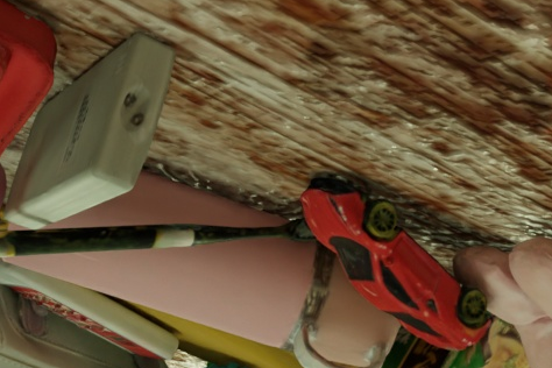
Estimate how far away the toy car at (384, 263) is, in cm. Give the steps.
Edge pixels: (311, 181), (475, 344)
Physical size across the line of sight ≈ 10.5 cm
Size in the image = √((475 - 311)² + (344 - 181)²) = 231 px
Focal length ≈ 1070 px
Distance = focal length × physical size / size in the image = 1070 × 10.5 / 231 = 48.6 cm
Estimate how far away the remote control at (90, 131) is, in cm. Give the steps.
Edge pixels: (128, 38), (59, 221)
Physical size across the line of sight ≈ 7.8 cm
Size in the image = √((128 - 59)² + (221 - 38)²) = 196 px
Distance = focal length × physical size / size in the image = 1070 × 7.8 / 196 = 42.6 cm
